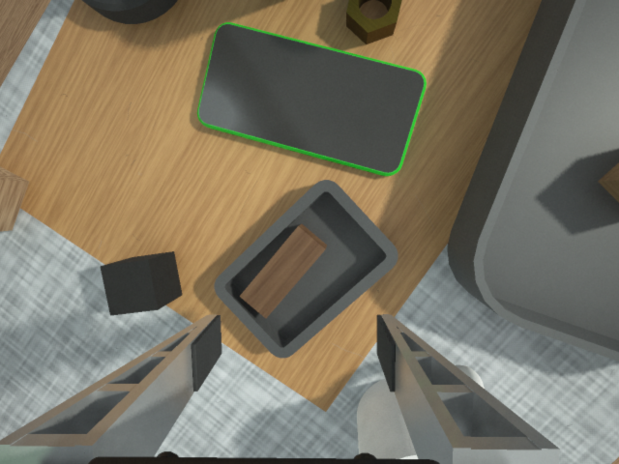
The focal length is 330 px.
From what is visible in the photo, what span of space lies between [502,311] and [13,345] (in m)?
0.366

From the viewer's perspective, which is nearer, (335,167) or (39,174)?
(335,167)

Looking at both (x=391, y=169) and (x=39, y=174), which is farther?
(x=39, y=174)

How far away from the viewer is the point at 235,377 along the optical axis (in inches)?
10.27

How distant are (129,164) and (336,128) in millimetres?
156

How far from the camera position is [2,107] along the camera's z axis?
0.847ft

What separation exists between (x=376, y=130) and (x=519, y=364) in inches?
7.65

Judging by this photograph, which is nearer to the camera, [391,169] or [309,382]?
[391,169]

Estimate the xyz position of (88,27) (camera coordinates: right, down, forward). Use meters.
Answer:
(-0.158, -0.148, 0.245)

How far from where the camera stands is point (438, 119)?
0.226m

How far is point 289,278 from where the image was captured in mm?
224

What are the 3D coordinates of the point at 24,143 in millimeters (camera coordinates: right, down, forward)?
(-216, -67, 259)

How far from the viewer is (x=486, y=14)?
21.6cm

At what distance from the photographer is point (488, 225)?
0.183 metres

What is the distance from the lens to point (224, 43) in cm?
22.7

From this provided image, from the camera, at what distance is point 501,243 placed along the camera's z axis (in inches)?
8.92
